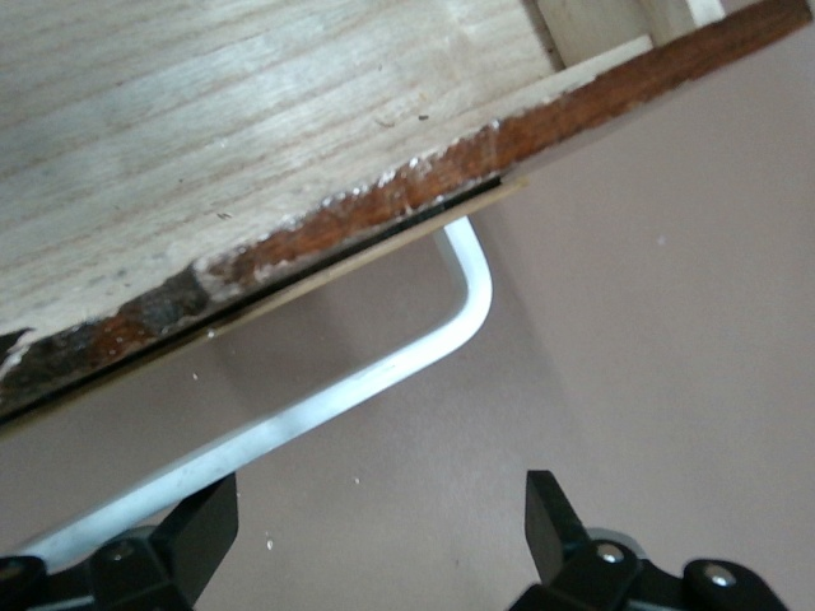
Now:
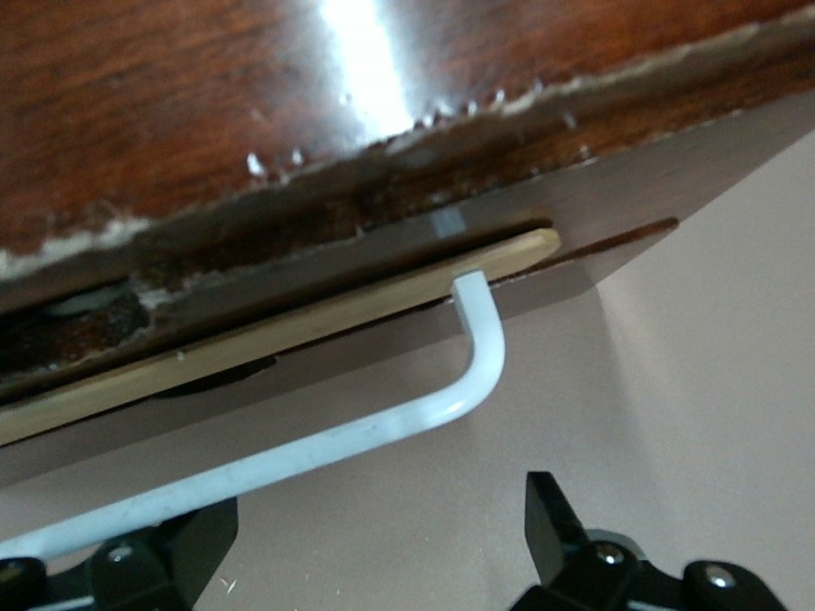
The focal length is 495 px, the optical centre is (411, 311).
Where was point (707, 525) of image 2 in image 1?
[546, 245]
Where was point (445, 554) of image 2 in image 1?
[328, 301]
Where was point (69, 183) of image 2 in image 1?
moved
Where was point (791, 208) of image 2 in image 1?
out of view
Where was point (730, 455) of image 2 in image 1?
[560, 186]
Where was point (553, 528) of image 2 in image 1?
on the gripper
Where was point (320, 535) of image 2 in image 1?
hidden
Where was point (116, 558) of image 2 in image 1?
on the gripper
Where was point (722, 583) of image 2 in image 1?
on the gripper
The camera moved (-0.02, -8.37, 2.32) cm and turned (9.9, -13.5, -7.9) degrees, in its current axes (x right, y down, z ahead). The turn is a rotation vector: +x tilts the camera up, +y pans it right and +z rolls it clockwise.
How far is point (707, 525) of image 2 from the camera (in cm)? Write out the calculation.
In image 1: (546, 245)
Lens distortion: small
With the camera's turn undone = (546, 245) rotated by (-9.9, 13.5, 7.9) degrees = (684, 358)
Shift in y = 358 - 525 = -167 px
Pixels from centre = 358 - 311 = 47 px
Depth = (focal length × move down - pixels from centre × move ahead) / shift = (495 × (-8.37) - 47 × 2.32) / (-167) = (-4143.15 - 109.04) / (-167) = -4252.19 / (-167) = 25.5 cm
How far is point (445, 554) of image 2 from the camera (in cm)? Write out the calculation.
In image 1: (328, 301)
Lens distortion: small
With the camera's turn undone = (328, 301) rotated by (-9.9, 13.5, 7.9) degrees = (441, 384)
Shift in y = 384 - 554 = -170 px
Pixels from centre = 384 - 311 = 73 px
Depth = (focal length × move down - pixels from centre × move ahead) / shift = (495 × (-8.37) - 73 × 2.32) / (-170) = (-4143.15 - 169.36) / (-170) = -4312.51 / (-170) = 25.4 cm
